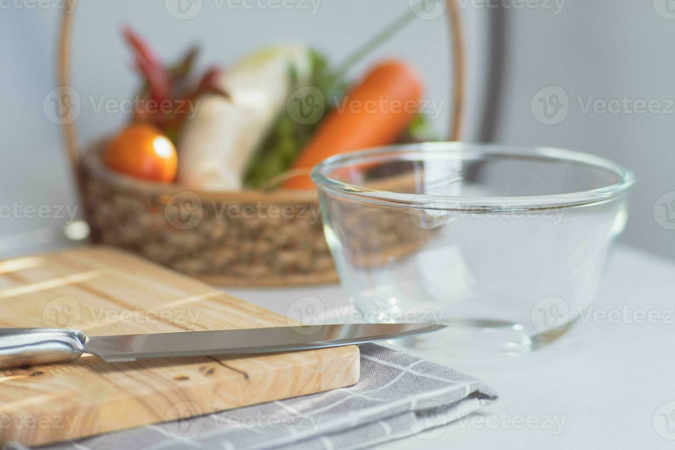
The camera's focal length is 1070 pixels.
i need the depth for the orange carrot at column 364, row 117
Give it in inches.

34.9 in

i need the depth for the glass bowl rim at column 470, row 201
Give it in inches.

23.3 in

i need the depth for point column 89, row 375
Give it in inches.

21.2 in

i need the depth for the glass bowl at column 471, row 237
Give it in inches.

27.0 in

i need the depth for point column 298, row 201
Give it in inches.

28.8 in

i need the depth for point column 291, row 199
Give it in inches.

28.8 in

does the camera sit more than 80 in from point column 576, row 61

nope

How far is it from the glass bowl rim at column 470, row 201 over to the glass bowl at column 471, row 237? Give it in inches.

3.9 in

